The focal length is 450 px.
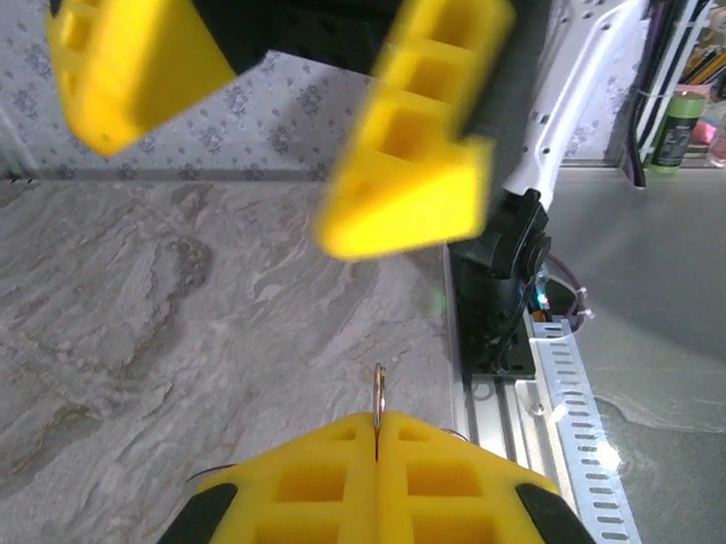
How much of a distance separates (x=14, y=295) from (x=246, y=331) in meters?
0.30

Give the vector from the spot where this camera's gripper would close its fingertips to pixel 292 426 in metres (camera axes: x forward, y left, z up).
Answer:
(0.303, 0.069, -0.102)

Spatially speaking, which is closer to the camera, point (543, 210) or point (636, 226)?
point (543, 210)

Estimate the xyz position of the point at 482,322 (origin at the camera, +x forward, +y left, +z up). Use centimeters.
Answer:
(45.8, -11.7, -5.1)

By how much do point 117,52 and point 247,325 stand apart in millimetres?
386

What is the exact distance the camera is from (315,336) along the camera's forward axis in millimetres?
470

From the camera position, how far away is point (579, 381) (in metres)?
0.42

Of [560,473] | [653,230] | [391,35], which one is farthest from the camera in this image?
[653,230]

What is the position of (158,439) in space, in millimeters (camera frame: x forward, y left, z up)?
(391, 186, -147)

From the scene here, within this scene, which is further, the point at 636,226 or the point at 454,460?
the point at 636,226

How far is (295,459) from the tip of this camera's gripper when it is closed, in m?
0.03

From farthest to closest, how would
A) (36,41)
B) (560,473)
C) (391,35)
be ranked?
(36,41)
(560,473)
(391,35)

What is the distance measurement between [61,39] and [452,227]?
0.12 metres

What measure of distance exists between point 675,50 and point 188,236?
67.9 cm

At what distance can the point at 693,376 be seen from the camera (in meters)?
0.42

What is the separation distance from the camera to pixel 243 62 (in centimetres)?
17.0

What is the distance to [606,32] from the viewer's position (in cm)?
36.0

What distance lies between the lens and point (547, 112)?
368mm

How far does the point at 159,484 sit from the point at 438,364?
0.876 ft

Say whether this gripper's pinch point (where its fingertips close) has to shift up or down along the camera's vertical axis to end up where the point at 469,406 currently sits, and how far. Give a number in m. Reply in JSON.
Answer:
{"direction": "down", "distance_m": 0.087}

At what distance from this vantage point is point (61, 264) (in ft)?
1.86

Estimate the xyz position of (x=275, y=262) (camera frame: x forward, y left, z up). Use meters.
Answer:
(0.555, 0.116, 0.013)

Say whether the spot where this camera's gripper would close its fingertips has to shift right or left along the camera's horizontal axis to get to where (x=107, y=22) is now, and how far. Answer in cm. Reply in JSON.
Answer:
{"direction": "left", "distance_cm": 7.1}

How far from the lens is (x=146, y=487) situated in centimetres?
36.1

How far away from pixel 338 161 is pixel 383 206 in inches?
26.89

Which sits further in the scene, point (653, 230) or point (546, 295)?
point (653, 230)

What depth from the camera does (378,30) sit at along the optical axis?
0.14m
